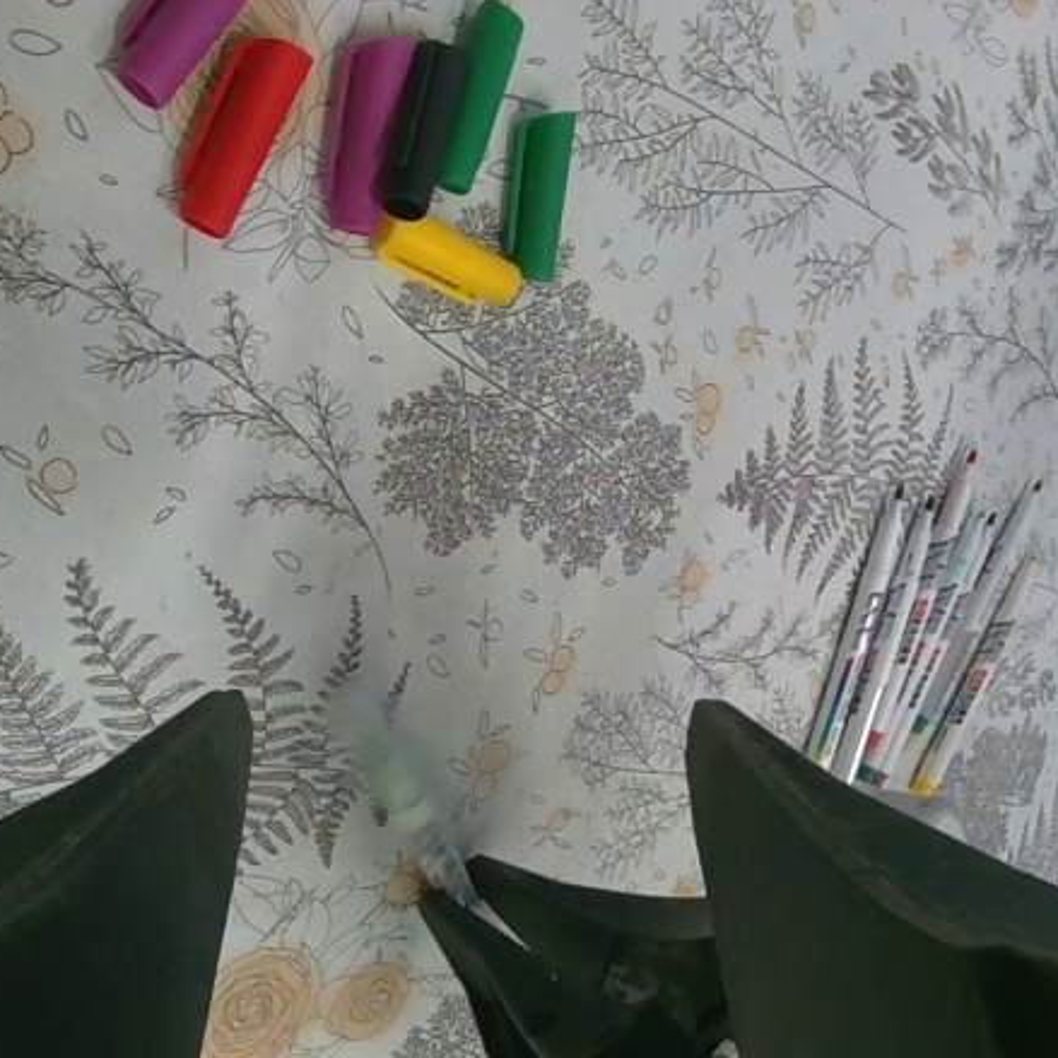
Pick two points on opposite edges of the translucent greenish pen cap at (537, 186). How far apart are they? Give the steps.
Physical size ≈ 3.9 cm
Edges: (527, 277), (545, 115)
Apparent size = √((545 - 527)² + (277 - 115)²) = 163 px
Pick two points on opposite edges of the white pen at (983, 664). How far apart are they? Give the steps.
Physical size ≈ 13.2 cm
Edges: (919, 794), (1035, 561)
Apparent size = √((1035 - 919)² + (794 - 561)²) = 260 px
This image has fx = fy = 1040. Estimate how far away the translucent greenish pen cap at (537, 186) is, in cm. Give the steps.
Depth = focal length × physical size / apparent size = 1040 × 3.9 / 163 = 24.9 cm
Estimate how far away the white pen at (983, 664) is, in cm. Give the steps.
Depth = focal length × physical size / apparent size = 1040 × 13.2 / 260 = 52.8 cm
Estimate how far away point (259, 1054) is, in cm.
29.1
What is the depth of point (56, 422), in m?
0.211
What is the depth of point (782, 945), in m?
0.101
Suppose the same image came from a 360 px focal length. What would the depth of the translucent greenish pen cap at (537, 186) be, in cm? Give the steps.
Depth = focal length × physical size / apparent size = 360 × 3.9 / 163 = 8.6 cm
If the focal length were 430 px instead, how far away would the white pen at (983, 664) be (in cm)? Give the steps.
Depth = focal length × physical size / apparent size = 430 × 13.2 / 260 = 21.8 cm
